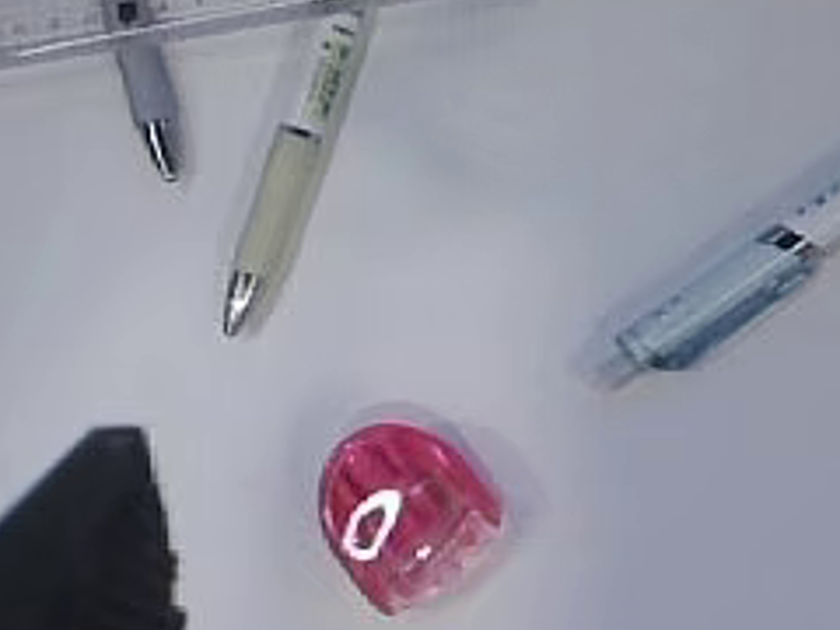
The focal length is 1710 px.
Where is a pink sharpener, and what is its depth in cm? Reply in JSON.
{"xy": [421, 519], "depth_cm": 40.4}
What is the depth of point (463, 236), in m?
0.439
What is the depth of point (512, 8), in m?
0.453
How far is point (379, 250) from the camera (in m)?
0.442
